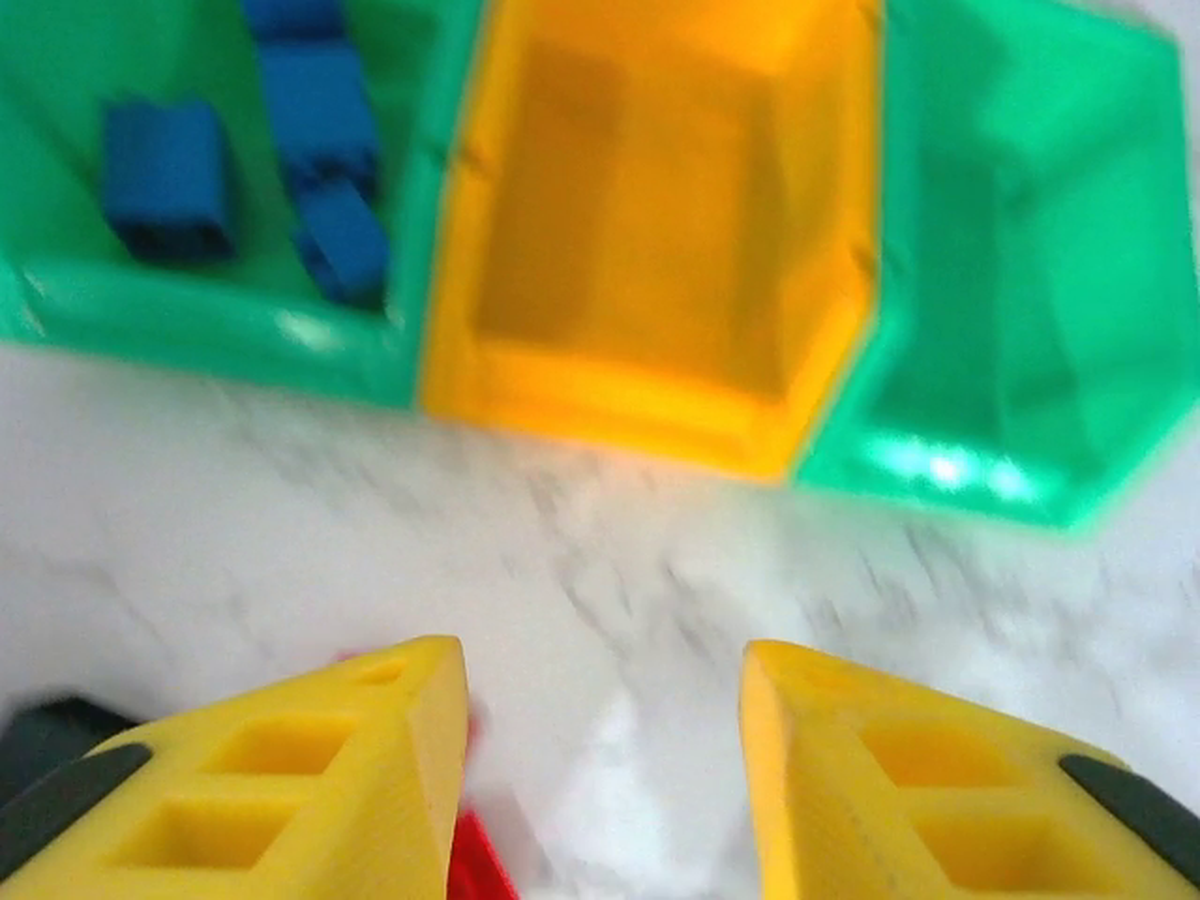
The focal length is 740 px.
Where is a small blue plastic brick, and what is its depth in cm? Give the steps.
Location: (164, 192)
Edges: (167, 105), (167, 261)
Size in pixels = 261 − 105 = 156 px
Physical size ≈ 4.7 cm
Depth = focal length × physical size / size in pixels = 740 × 4.7 / 156 = 22.3 cm
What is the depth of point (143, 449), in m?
0.23
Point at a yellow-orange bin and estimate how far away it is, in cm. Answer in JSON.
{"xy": [660, 235], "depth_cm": 28.4}
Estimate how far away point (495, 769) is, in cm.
23.4
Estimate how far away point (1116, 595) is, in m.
0.30
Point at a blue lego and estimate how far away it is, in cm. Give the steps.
Location: (314, 85)
Edges: (309, 44), (332, 179)
Size in pixels = √((332 − 309)² + (179 − 44)²) = 137 px
Physical size ≈ 4.4 cm
Depth = focal length × physical size / size in pixels = 740 × 4.4 / 137 = 23.8 cm
